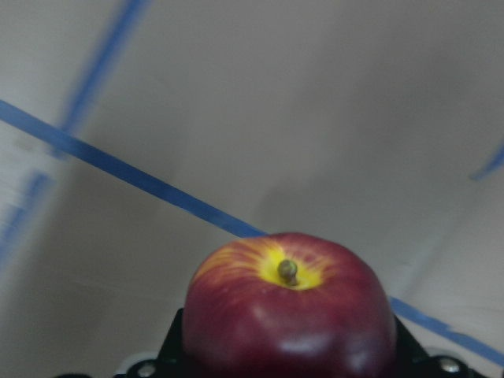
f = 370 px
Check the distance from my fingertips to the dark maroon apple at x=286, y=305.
Roughly 4.5cm.
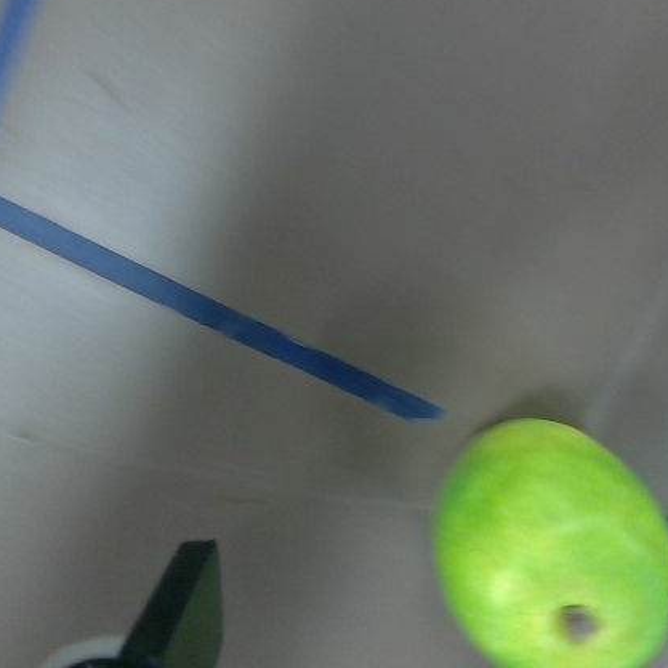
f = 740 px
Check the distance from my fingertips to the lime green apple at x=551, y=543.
Roughly 7.9cm.
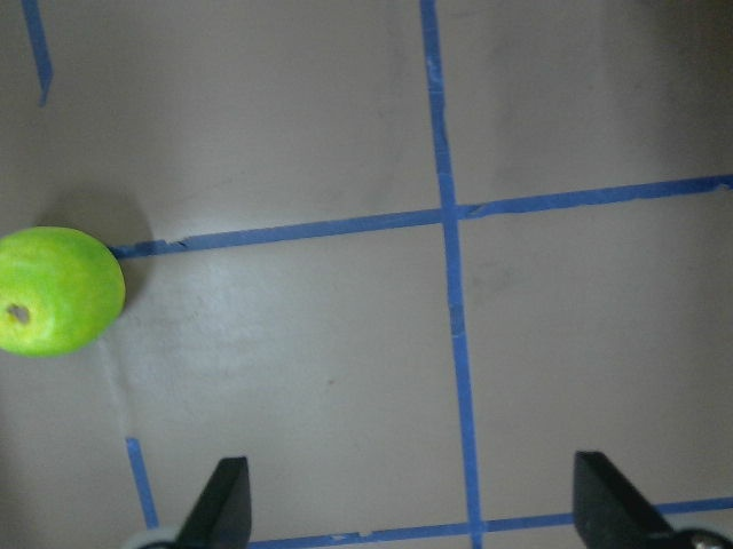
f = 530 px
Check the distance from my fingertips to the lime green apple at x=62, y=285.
Roughly 24.6cm.
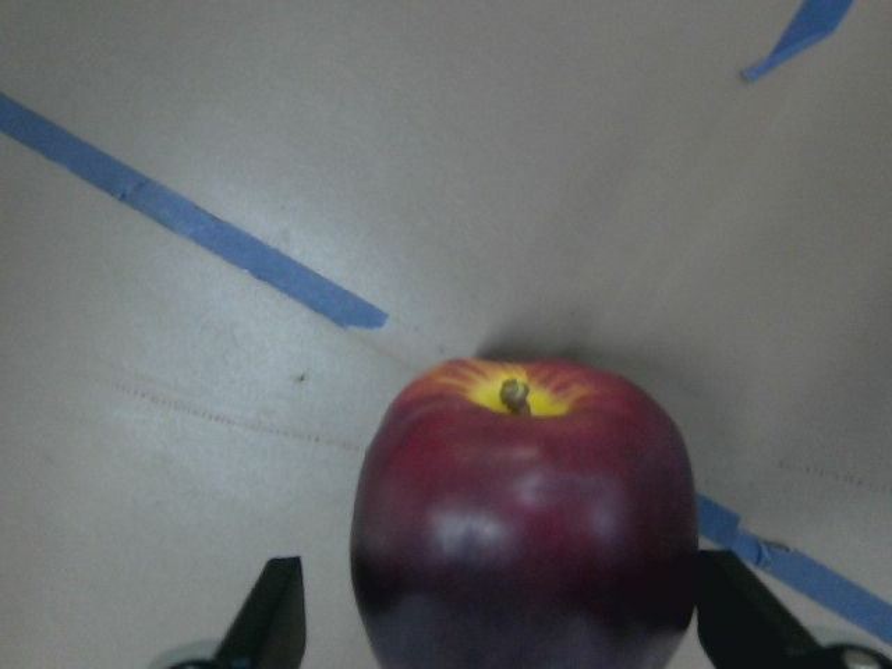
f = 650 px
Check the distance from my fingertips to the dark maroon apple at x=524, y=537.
Roughly 4.8cm.
